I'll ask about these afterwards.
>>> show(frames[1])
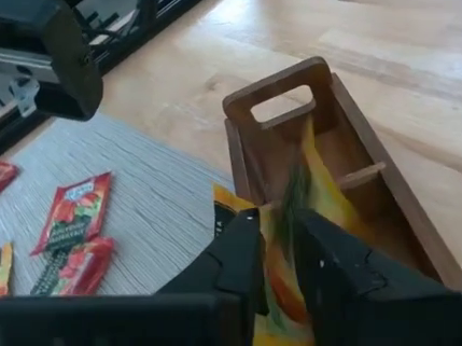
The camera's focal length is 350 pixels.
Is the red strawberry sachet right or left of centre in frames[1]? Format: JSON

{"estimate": "left"}

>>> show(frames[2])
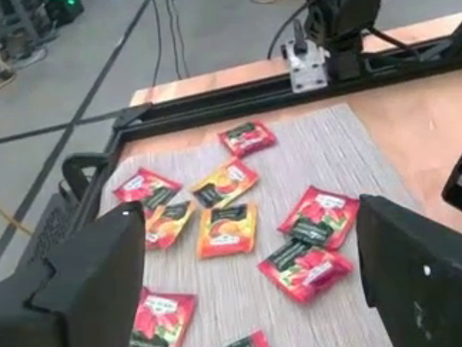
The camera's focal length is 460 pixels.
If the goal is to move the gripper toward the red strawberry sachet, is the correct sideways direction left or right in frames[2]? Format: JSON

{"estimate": "right"}

